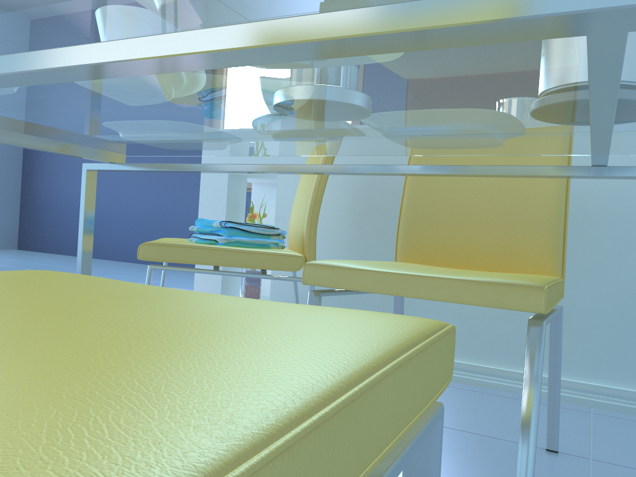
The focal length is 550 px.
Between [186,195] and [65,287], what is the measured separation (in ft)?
15.3

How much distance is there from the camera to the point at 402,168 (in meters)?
0.94

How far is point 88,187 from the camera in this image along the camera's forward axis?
1.29 meters

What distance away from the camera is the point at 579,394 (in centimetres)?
151

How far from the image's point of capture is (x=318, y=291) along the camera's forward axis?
37.2 inches

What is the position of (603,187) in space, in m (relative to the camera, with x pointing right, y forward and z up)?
(0.78, 1.50, 0.14)

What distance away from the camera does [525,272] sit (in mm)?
1128

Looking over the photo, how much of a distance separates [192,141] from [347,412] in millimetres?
858

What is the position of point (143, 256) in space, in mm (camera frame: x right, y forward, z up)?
(-397, 1250, -42)

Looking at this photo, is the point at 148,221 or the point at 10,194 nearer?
the point at 148,221

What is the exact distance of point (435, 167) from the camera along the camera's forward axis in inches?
35.8

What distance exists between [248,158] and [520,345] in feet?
3.68

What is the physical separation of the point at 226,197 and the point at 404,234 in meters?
0.99

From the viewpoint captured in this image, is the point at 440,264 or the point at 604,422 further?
the point at 604,422

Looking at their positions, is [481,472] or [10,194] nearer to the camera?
[481,472]

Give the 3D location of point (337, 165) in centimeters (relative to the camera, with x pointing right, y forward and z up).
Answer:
(4, 99, 13)

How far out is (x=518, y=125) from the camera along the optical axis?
2.22 feet

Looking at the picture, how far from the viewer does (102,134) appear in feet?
3.21

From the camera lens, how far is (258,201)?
7.96 ft

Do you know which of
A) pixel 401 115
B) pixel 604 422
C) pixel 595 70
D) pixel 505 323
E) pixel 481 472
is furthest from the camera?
pixel 505 323

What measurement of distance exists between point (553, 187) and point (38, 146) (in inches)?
40.2

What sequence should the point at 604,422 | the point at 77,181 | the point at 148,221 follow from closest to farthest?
the point at 604,422 → the point at 148,221 → the point at 77,181

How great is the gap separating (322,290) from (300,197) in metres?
0.67
